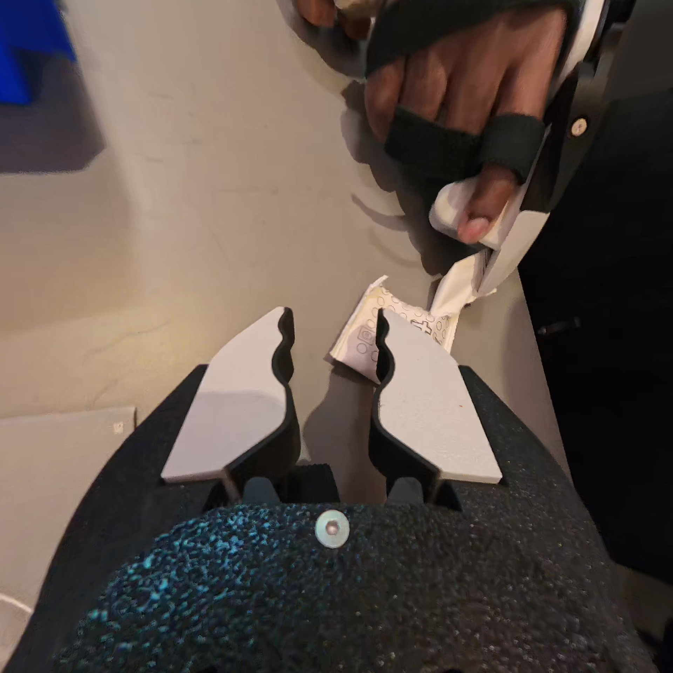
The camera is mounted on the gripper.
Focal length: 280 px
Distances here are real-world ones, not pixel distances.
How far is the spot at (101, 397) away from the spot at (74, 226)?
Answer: Close to 0.07 m.
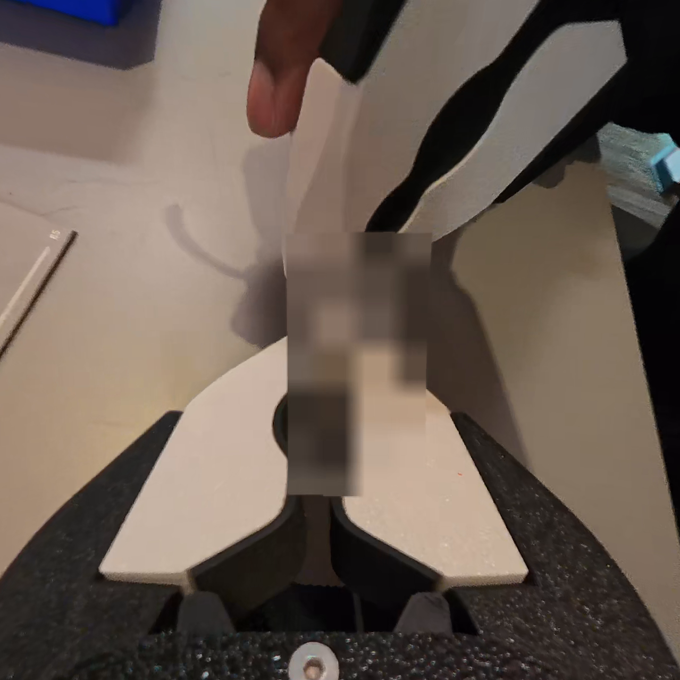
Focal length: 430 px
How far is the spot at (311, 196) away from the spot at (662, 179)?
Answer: Close to 2.57 m.
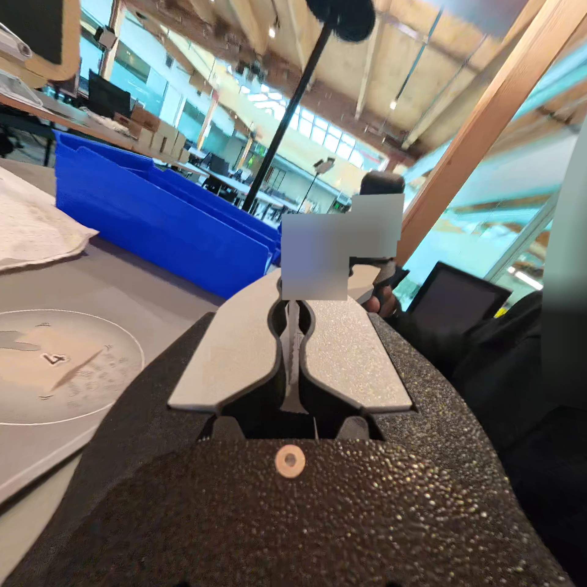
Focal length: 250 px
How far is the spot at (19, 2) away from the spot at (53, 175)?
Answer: Close to 0.22 m.
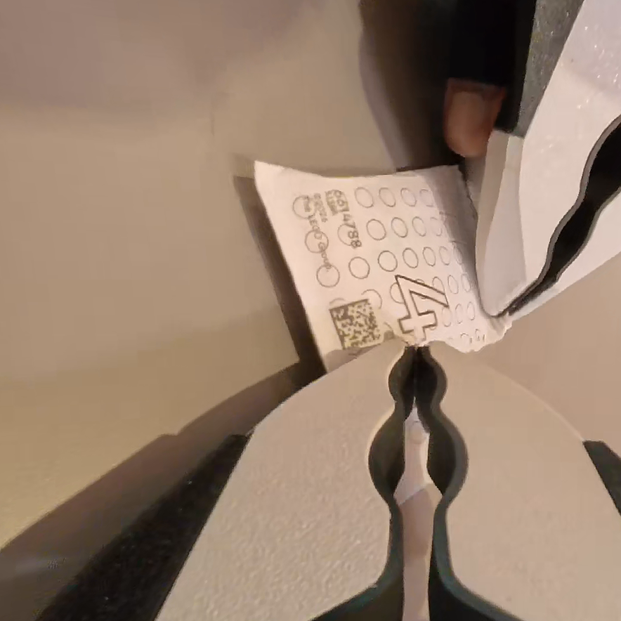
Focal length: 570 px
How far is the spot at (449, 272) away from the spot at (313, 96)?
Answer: Close to 0.06 m.
